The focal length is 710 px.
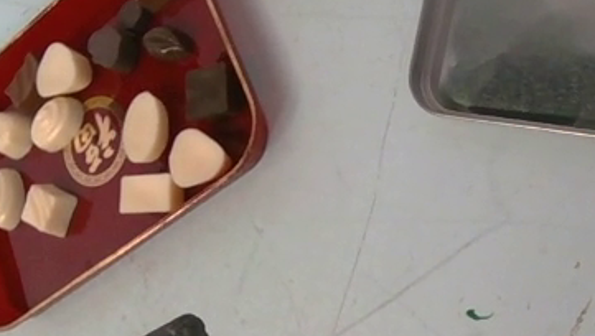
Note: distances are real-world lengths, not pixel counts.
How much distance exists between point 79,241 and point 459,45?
0.264 m

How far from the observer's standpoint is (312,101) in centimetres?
38.3

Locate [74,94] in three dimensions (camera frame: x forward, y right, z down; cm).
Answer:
(47.8, -13.7, -4.4)

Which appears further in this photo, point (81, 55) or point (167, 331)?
point (81, 55)

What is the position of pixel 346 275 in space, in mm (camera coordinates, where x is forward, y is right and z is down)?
(355, 25, 54)

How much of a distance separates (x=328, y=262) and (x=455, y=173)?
0.080 meters

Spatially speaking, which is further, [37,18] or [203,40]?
[37,18]

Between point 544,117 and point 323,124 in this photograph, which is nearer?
point 544,117

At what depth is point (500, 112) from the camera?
12.74 inches

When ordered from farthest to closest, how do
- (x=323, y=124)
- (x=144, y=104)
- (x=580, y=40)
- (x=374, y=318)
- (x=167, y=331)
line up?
(x=144, y=104) → (x=323, y=124) → (x=374, y=318) → (x=580, y=40) → (x=167, y=331)

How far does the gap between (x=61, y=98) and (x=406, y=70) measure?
0.227 meters

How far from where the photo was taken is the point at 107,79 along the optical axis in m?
0.465

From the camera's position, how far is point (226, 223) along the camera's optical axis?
40.2 centimetres

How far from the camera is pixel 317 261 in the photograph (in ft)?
1.202

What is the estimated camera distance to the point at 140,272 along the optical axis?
43.2cm

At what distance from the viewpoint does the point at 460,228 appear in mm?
326

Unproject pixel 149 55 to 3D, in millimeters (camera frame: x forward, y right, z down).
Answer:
(449, -85, -66)

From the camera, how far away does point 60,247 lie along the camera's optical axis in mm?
471

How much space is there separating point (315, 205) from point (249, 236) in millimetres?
44

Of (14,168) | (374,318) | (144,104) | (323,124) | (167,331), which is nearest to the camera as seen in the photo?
(167,331)

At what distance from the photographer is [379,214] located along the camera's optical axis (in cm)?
35.0

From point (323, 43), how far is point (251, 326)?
155mm

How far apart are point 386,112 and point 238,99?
0.084m
